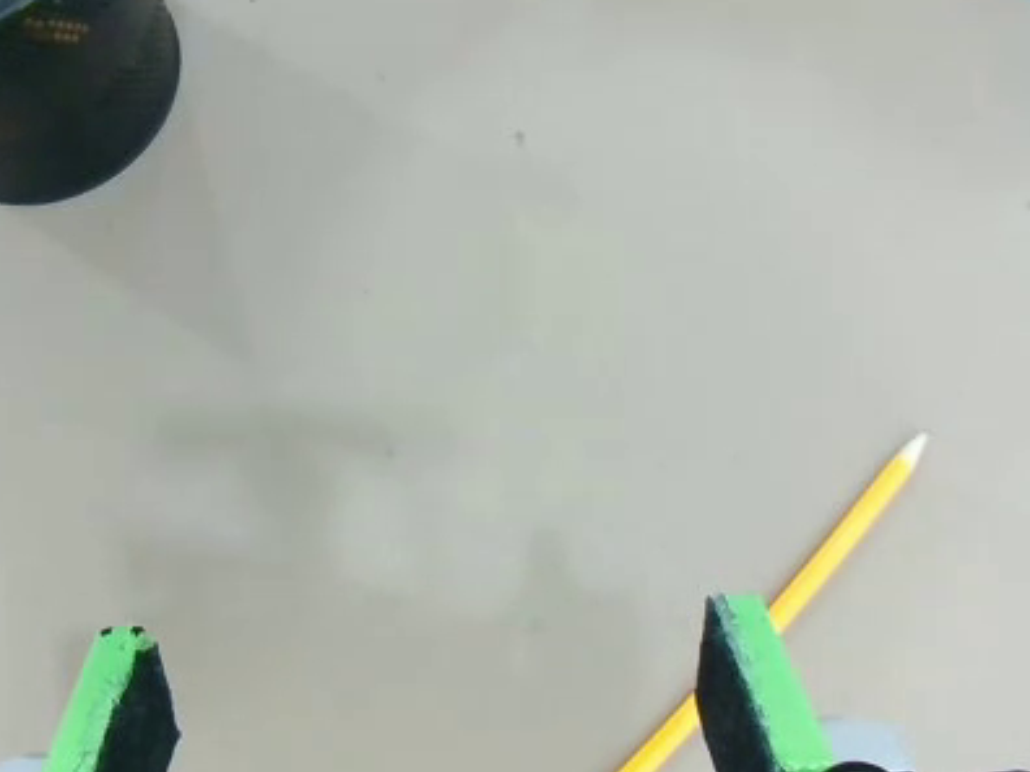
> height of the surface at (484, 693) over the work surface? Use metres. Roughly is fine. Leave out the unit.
0.00
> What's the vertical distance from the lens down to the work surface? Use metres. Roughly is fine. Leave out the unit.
0.25
